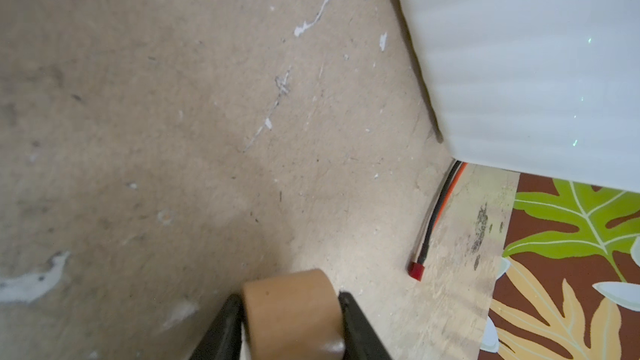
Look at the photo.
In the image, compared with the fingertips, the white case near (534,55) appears higher.
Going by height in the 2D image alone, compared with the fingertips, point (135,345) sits lower.
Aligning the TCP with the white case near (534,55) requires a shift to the right.
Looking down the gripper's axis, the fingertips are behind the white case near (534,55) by 4.7 cm.
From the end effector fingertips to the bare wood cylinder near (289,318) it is 1.8 cm.
